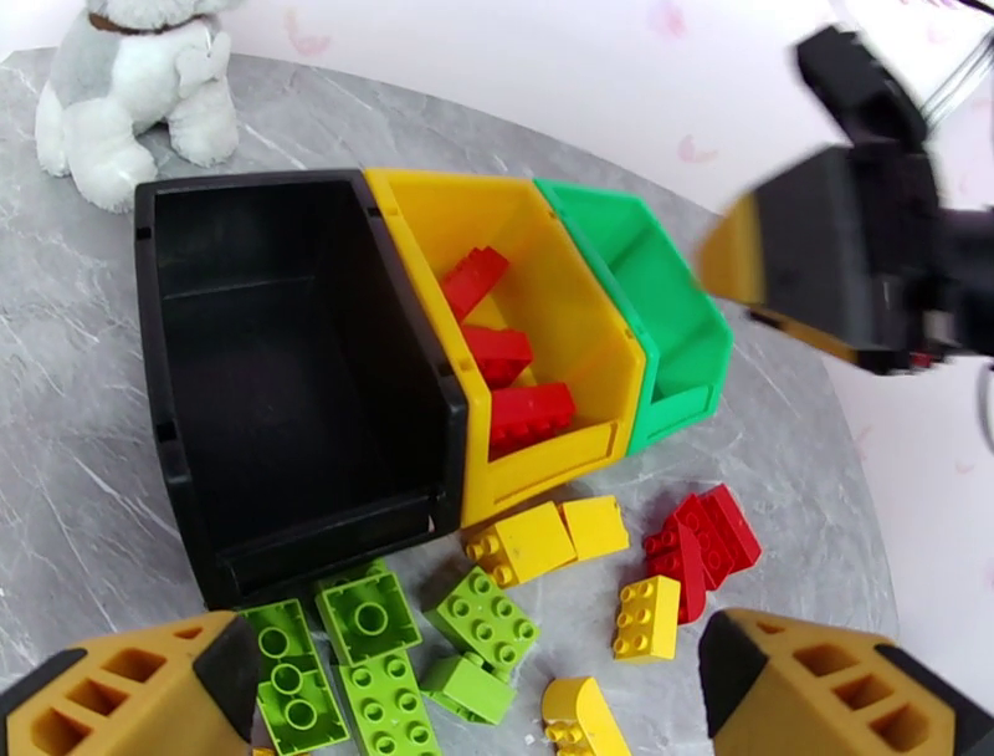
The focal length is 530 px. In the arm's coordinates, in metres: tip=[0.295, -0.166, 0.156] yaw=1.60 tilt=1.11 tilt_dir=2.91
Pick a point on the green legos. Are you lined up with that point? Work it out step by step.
Green legos: at (365, 616)
Going straight down, the gripper lands at: (352, 659)
Offset right in the image ≈ 0.006 m
Offset up in the image ≈ 0.018 m
Image right, in the arm's axes = (cos(yaw), sin(yaw)) = (cos(1.60), sin(1.60)) = (-0.029, 1.000)
Image up, in the arm's axes = (-sin(yaw), cos(yaw)) = (-1.000, -0.029)
Move = offset right × image right + offset up × image up = 0.006 × (-0.029, 1.000) + 0.018 × (-1.000, -0.029) = (-0.018, 0.005) m
Target = tip + move = (0.295, -0.166) + (-0.018, 0.005) = (0.277, -0.161) m
Length of the move = √((-0.018)² + 0.005²) = 0.019 m
Lined up (within 0.02 m)? 0.019 < 0.02, so yes
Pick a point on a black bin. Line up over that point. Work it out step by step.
Black bin: at (150, 348)
Going straight down, the gripper lands at: (352, 659)
Offset right in the image ≈ -0.095 m
Offset up in the image ≈ 0.089 m
Image right, in the arm's axes = (cos(yaw), sin(yaw)) = (cos(1.60), sin(1.60)) = (-0.029, 1.000)
Image up, in the arm's axes = (-sin(yaw), cos(yaw)) = (-1.000, -0.029)
Move = offset right × image right + offset up × image up = -0.095 × (-0.029, 1.000) + 0.089 × (-1.000, -0.029) = (-0.086, -0.098) m
Target = tip + move = (0.295, -0.166) + (-0.086, -0.098) = (0.209, -0.264) m
Length of the move = √((-0.086)² + (-0.098)²) = 0.130 m
Lined up before the move (within 0.02 m)? 0.130 ≥ 0.02, so no
